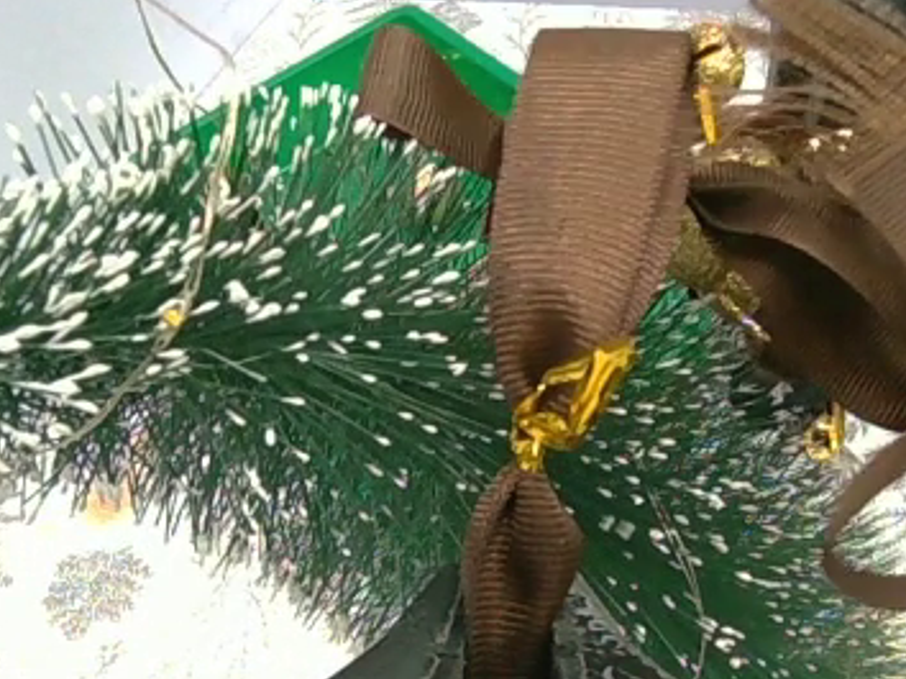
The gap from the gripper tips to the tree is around 6 centimetres.
